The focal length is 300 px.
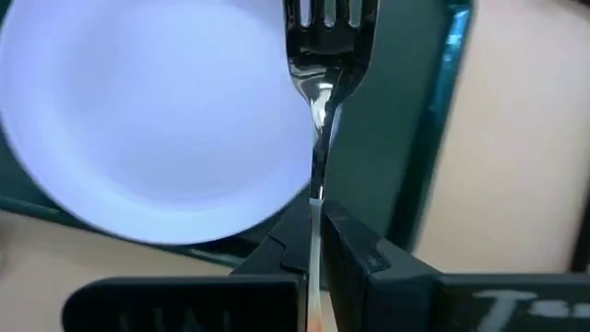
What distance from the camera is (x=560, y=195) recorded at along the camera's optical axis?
0.341 m

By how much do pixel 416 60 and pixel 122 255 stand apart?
33.8cm

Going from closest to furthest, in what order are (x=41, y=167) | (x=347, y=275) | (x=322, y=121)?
(x=347, y=275), (x=322, y=121), (x=41, y=167)

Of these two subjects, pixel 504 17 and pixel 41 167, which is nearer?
pixel 41 167

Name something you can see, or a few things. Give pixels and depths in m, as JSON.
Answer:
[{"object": "fork", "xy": [320, 55], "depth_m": 0.096}]

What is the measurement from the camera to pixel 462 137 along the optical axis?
0.320m

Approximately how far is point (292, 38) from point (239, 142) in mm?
179

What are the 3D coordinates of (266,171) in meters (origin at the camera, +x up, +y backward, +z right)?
(-0.004, -0.263, -0.023)

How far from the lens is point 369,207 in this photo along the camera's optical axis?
0.295 metres

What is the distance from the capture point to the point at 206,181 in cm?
25.9

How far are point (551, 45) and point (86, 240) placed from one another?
0.525 m

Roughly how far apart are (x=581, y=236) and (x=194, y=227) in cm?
42.8

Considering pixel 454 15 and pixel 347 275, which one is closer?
pixel 347 275

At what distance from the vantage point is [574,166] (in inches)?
13.60

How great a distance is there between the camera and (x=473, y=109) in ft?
1.061

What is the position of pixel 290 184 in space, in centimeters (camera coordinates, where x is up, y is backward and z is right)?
(-1.5, -25.0, -0.2)

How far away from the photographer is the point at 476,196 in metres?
0.322

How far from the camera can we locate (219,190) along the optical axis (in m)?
0.259
